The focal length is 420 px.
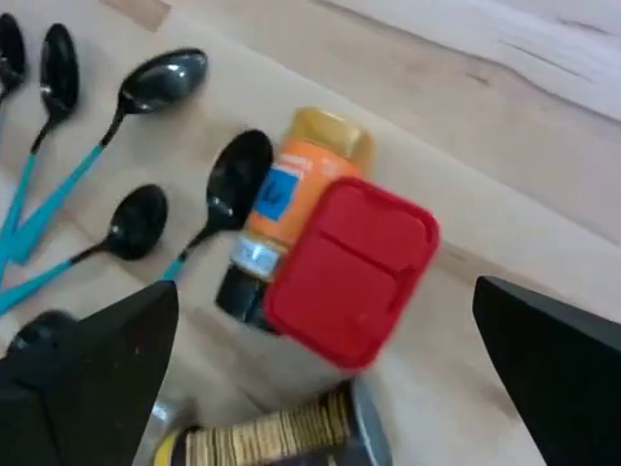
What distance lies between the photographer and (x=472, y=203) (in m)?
0.229

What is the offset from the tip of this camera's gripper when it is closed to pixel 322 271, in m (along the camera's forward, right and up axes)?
(0.049, -0.002, 0.004)

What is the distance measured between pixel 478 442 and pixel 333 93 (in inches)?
8.12

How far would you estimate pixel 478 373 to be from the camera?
0.216 m

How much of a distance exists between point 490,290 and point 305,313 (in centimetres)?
7.3

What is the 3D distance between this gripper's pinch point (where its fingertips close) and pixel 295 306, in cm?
5.2

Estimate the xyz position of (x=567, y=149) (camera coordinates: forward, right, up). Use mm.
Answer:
(222, 133, 43)

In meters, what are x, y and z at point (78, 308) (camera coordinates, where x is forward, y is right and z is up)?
(0.279, -0.157, -0.051)

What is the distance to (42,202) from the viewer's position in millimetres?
299

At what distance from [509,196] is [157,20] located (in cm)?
26.4

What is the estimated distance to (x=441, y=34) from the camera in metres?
0.247

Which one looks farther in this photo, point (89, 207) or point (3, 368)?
point (89, 207)

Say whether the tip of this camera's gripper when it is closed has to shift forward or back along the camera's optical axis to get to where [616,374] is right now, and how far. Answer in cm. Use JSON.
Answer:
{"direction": "back", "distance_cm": 4.1}

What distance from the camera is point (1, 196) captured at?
31.1 cm

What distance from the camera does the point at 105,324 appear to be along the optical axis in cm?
7.8

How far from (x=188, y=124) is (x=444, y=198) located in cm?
17.0

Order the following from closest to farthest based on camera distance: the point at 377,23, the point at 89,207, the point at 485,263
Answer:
the point at 485,263
the point at 377,23
the point at 89,207

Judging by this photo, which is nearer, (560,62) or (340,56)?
(560,62)

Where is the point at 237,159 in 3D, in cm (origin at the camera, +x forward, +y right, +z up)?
(24.2, -4.2, 4.2)

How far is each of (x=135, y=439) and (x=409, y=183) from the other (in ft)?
0.633

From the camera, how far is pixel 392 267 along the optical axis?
15.2 cm

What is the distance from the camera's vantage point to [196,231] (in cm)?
26.6

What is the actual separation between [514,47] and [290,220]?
160 mm

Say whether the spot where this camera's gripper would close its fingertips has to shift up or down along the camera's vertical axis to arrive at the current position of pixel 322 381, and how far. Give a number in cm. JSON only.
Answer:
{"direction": "down", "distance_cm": 6.3}

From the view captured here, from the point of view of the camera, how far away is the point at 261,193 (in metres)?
0.215

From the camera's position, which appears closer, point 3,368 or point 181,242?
point 3,368

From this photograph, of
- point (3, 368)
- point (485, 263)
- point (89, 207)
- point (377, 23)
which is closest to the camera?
point (3, 368)
